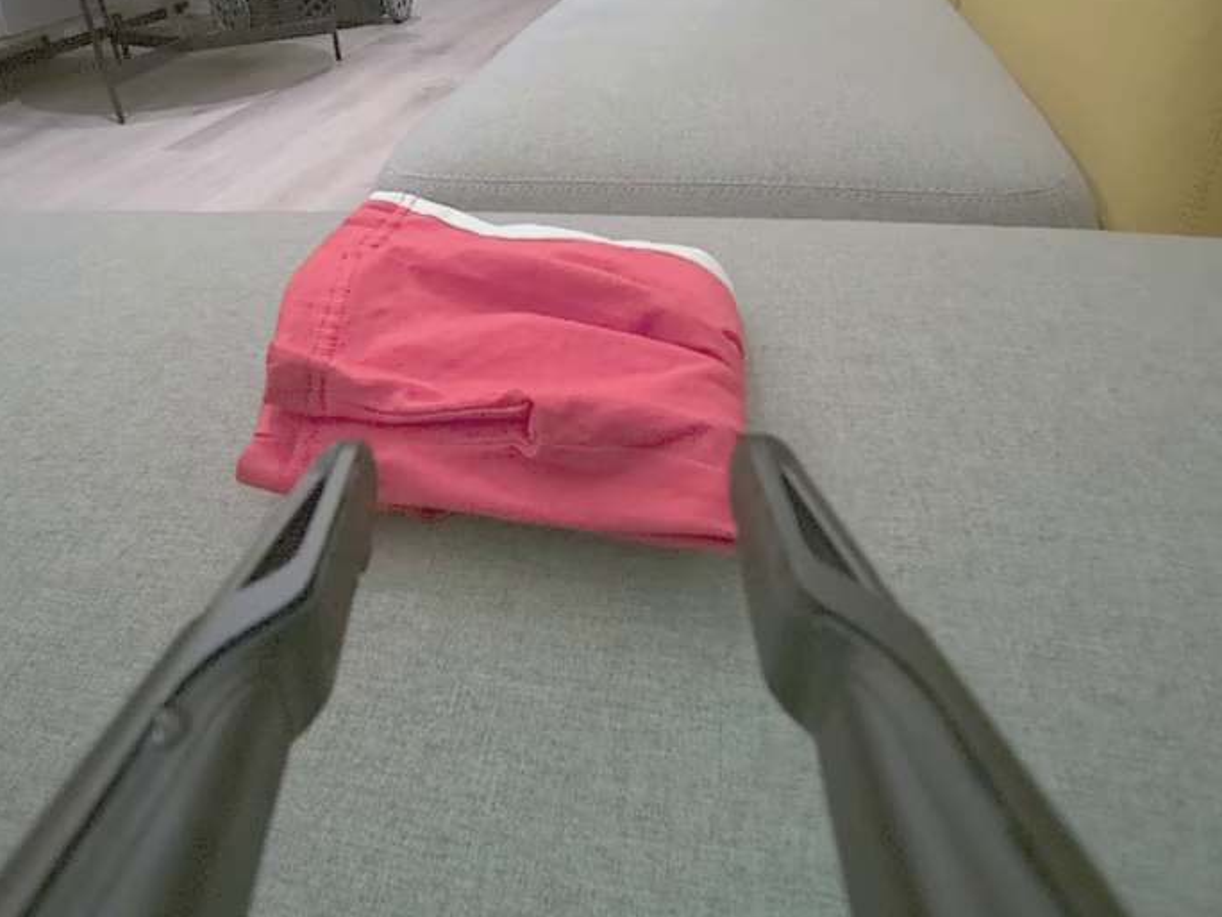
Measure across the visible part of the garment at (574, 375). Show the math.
True size ≈ 14.3 cm
Edge pixels: (275, 333), (743, 399)
Apparent size = √((743 - 275)² + (399 - 333)²) = 473 px
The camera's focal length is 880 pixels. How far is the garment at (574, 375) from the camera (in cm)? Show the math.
Distance = focal length · true size / apparent size = 880 · 14.3 / 473 = 26.6 cm
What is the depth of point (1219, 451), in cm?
27.4
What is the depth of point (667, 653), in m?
0.228
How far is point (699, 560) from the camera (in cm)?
25.0
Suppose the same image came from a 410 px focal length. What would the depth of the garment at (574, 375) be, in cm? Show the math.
Distance = focal length · true size / apparent size = 410 · 14.3 / 473 = 12.4 cm
